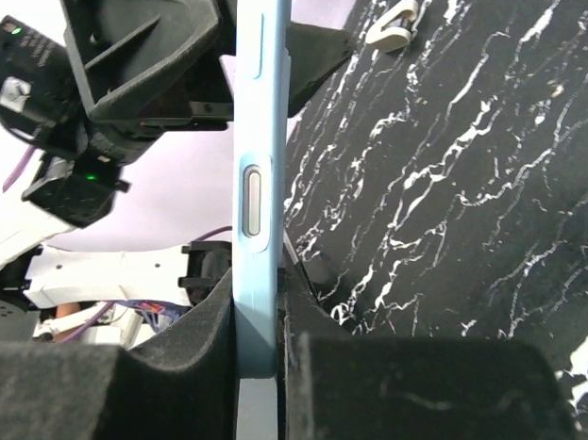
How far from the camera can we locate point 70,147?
309mm

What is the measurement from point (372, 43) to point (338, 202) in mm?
200

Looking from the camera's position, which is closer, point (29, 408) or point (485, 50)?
point (29, 408)

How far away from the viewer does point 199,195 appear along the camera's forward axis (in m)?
0.781

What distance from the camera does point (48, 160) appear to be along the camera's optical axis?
34.1 centimetres

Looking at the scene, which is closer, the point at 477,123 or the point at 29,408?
the point at 29,408

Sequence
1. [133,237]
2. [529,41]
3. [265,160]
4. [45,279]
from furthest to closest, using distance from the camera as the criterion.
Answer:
[133,237] > [45,279] > [529,41] > [265,160]

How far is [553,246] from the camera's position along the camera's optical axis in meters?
0.271

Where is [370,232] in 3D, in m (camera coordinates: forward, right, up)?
(0.450, 0.083, -0.014)

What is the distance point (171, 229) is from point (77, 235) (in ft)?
0.566

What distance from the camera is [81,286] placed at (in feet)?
1.576

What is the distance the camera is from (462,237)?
1.108 ft

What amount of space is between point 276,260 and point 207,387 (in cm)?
5.1

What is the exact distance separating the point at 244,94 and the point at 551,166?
10.38 inches

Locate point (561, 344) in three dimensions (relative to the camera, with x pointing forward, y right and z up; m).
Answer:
(0.249, 0.162, -0.076)

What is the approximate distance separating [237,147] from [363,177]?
398mm

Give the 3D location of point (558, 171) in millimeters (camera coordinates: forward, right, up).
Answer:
(282, 180, 33)

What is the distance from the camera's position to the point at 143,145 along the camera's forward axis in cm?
30.3

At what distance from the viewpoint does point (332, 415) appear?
3.5cm

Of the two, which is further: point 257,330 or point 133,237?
point 133,237

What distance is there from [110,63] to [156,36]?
0.099 feet

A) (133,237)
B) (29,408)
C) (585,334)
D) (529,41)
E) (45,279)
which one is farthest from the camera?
(133,237)

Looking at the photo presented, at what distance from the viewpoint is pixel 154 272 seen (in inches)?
19.27
